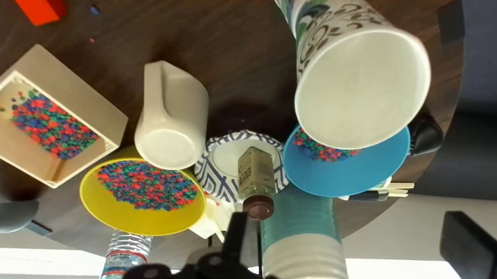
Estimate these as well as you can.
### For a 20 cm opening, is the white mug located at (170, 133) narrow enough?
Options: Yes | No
Yes

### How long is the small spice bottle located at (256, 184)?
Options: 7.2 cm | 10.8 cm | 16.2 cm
10.8 cm

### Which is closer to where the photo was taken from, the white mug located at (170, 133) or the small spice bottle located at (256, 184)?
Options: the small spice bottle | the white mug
the white mug

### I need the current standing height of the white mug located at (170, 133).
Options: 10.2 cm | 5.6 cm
10.2 cm

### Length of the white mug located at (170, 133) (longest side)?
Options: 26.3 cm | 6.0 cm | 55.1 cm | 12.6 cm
12.6 cm

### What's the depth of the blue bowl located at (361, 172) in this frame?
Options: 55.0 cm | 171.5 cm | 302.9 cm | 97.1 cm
55.0 cm

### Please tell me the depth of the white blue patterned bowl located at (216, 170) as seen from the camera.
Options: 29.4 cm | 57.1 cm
57.1 cm

